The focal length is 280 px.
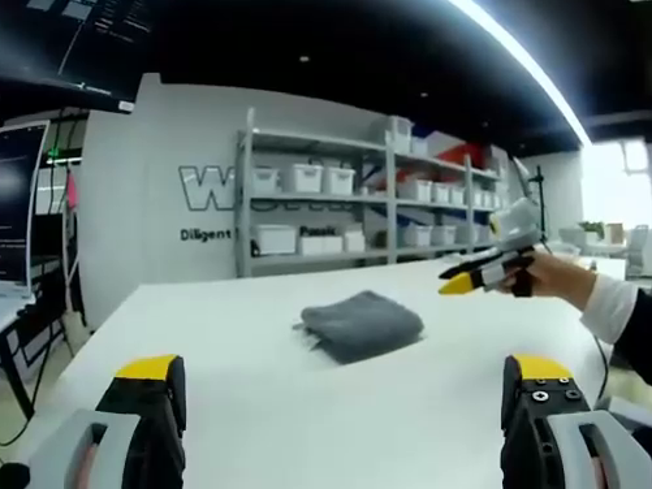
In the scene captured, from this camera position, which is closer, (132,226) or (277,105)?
(132,226)

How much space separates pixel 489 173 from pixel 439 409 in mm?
4615

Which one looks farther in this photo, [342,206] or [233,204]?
[342,206]

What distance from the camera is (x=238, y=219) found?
8.789 ft

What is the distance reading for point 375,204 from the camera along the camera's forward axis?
342.0cm

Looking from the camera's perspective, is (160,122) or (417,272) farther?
(160,122)

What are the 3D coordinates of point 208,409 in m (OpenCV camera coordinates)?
(-0.145, 0.200, 0.271)

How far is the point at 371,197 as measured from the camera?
2.715 meters

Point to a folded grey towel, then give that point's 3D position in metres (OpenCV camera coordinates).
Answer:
(361, 324), at (0.059, 0.136, 0.451)

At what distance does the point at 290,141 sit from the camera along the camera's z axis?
8.189ft

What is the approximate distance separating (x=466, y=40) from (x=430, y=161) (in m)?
1.606

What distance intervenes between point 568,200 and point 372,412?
6.337 metres

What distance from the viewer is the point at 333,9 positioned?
1.680m

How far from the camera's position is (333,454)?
20.9 centimetres

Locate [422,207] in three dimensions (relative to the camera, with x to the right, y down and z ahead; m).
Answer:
(1.381, -0.531, 3.777)

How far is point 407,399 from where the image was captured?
0.294 metres

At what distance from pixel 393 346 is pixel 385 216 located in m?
3.192

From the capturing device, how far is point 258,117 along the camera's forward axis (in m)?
2.796

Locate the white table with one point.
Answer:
(309,448)
